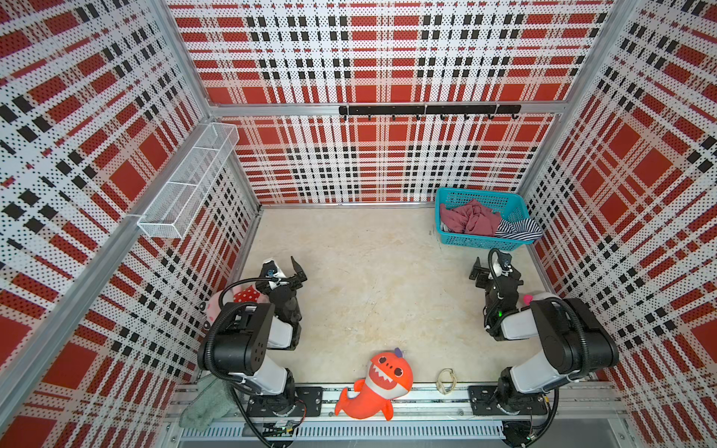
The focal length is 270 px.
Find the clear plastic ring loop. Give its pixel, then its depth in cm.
(447, 369), 79.7 cm
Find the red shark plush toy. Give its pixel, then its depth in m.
(391, 369), 0.722 m
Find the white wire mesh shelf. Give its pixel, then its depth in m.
(170, 215), 0.698 m
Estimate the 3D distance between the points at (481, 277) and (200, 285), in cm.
89.8
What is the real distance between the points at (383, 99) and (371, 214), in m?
0.470
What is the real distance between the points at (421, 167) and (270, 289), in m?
0.754
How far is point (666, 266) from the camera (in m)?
0.630
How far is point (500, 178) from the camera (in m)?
1.179
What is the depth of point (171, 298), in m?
0.764
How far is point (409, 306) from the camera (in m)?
0.938
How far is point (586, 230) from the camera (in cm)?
86.6
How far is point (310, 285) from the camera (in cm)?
98.0
